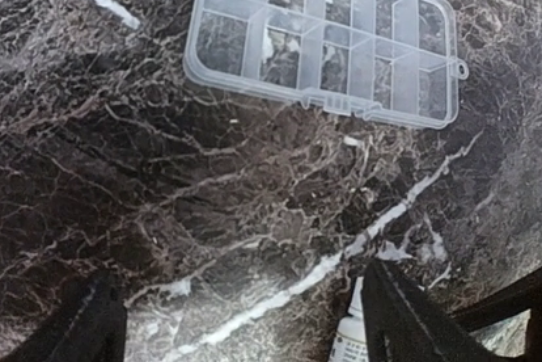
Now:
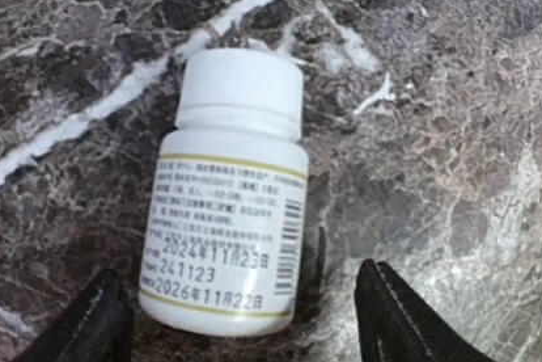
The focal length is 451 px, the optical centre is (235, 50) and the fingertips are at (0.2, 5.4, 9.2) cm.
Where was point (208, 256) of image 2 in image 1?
out of view
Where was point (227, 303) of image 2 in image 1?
out of view
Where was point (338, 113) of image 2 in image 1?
[421, 287]
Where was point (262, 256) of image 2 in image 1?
out of view
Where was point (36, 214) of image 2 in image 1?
[250, 354]
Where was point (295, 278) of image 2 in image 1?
out of view
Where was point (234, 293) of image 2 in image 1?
out of view
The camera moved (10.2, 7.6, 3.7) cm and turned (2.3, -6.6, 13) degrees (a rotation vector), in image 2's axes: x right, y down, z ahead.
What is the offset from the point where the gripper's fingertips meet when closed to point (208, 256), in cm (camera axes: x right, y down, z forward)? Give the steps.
In image 1: out of view, so can't triangulate
Depth ≈ 7.7 cm
Right of the camera ≈ -0.5 cm
Down from the camera ≈ 3.8 cm
Offset = (right, down, depth) - fingertips = (-0.5, 3.8, 7.7) - (0.2, 5.4, 9.2) = (-0.7, -1.6, -1.5) cm
Would closing now pinch that exact spot? no
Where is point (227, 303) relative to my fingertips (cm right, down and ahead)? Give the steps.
In image 1: out of view, so can't triangulate
Depth ≈ 7.3 cm
Right of the camera ≈ -0.1 cm
Down from the camera ≈ 4.6 cm
Offset = (right, down, depth) - fingertips = (-0.1, 4.6, 7.3) - (0.2, 5.4, 9.2) = (-0.3, -0.8, -1.9) cm
Would closing now pinch that exact spot? maybe
